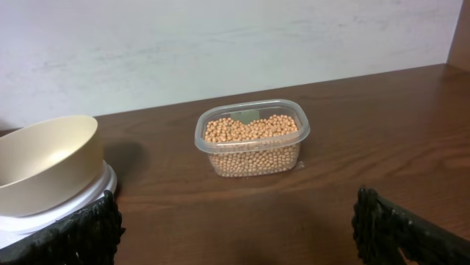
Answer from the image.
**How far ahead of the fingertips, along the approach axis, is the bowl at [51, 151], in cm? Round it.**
26

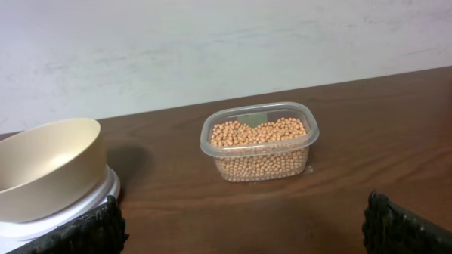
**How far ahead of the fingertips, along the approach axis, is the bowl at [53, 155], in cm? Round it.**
26

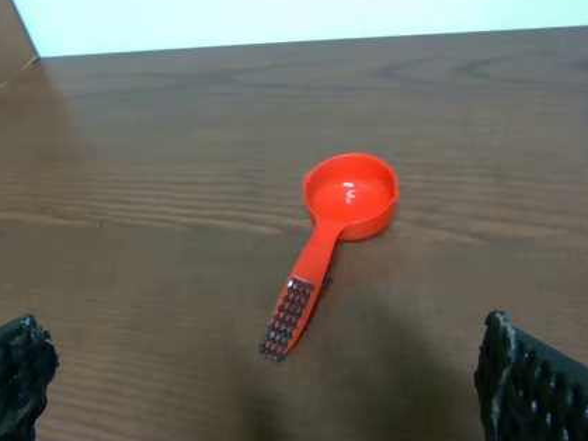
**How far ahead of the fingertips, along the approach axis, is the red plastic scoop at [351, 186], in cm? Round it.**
23

